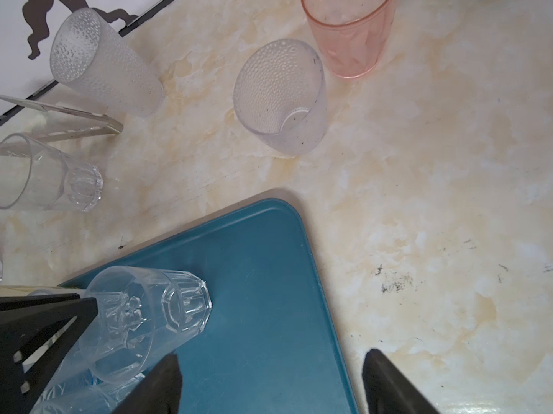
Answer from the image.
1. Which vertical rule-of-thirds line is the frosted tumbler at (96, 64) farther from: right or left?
right
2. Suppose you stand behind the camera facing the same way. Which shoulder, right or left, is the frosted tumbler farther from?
right
